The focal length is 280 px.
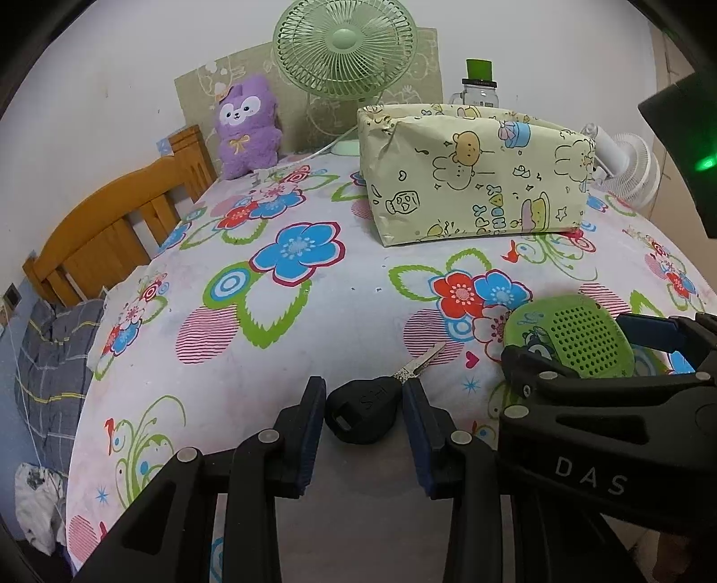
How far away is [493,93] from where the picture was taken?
1.209 ft

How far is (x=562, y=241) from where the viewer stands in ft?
0.65

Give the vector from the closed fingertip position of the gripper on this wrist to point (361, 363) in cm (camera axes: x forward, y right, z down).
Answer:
(1.6, 0.0, -0.8)

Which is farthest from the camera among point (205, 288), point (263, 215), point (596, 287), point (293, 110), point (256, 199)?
point (293, 110)

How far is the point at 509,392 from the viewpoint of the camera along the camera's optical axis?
0.397 ft

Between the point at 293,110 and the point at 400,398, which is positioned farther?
the point at 293,110

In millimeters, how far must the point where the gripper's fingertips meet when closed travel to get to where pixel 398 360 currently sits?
26

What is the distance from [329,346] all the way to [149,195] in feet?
2.24

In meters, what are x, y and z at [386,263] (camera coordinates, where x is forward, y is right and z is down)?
(0.201, 0.019, -0.037)

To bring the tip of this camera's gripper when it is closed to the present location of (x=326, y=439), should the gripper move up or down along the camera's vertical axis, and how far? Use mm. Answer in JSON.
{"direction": "down", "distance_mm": 24}

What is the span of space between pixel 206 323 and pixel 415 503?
18.3cm

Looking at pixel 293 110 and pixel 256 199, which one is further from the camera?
pixel 293 110

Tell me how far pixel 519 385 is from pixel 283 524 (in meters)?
0.12

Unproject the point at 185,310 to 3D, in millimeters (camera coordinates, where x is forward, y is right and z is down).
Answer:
(201, -151, -3)

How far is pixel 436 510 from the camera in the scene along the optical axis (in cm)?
9.0

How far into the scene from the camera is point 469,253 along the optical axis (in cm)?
19.8

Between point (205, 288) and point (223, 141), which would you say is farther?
point (223, 141)

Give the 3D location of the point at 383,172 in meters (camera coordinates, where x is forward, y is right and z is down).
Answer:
(0.163, 0.014, -0.092)

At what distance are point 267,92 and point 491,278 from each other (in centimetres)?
54.4

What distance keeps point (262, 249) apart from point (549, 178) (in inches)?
10.21

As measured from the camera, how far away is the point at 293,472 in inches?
2.66

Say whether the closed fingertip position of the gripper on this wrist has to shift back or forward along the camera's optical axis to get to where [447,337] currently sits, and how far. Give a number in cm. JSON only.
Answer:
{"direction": "forward", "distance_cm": 2.0}

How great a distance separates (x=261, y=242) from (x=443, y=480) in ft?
0.83

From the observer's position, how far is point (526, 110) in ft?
1.65

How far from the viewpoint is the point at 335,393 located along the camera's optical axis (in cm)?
12.7

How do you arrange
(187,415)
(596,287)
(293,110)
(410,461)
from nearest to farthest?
1. (410,461)
2. (187,415)
3. (596,287)
4. (293,110)

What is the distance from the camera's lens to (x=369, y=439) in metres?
0.11
